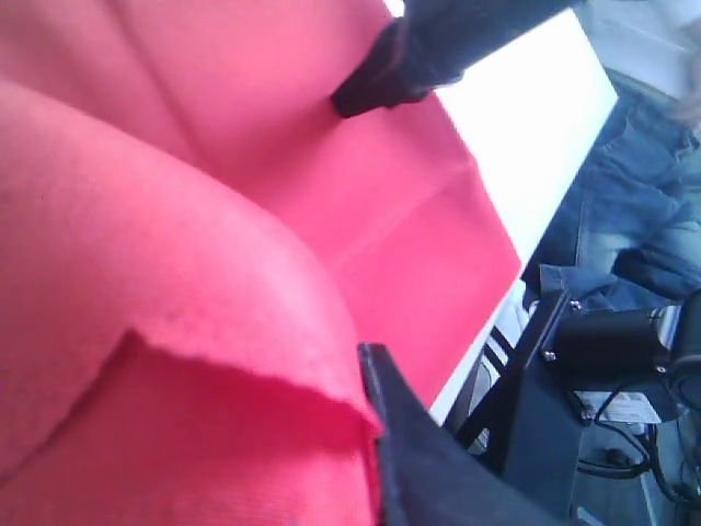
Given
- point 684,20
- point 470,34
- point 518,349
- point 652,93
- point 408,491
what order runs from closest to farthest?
point 408,491, point 470,34, point 518,349, point 684,20, point 652,93

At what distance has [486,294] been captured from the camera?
47.9 cm

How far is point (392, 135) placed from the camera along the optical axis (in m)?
0.441

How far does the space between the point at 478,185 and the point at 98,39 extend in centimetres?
33.6

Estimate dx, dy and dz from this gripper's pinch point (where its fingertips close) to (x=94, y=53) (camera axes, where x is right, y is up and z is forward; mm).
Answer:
(-136, 130, 169)

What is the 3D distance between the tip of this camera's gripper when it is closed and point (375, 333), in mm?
273

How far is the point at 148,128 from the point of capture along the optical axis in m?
0.301

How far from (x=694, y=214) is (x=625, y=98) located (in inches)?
11.00

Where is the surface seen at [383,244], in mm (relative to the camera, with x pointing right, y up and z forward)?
(27, -5, 412)

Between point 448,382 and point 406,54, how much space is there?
9.94 inches

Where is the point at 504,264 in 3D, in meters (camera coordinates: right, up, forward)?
(0.145, -0.024, 0.504)

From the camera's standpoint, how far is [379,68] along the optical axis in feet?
1.190

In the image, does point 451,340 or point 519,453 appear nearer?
point 451,340

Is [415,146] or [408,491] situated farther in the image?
[415,146]

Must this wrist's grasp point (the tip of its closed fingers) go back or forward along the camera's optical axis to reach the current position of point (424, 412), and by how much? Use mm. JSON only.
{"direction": "back", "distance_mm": 31}

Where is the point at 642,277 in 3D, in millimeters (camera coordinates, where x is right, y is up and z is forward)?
(507, -67, 940)

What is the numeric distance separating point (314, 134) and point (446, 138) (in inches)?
5.77

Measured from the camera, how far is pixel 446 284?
1.469ft

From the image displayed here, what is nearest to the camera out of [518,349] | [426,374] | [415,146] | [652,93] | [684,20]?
[426,374]

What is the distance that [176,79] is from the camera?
0.320 meters

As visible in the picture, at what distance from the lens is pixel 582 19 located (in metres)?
0.798

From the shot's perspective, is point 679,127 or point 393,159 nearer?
point 393,159

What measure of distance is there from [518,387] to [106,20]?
1.348ft

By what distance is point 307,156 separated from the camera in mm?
378

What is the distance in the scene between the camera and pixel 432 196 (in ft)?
1.509

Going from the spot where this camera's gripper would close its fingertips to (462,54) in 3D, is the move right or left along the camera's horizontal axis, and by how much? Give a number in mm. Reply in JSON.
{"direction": "right", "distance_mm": 67}

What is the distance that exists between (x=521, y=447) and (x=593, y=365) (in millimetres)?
95
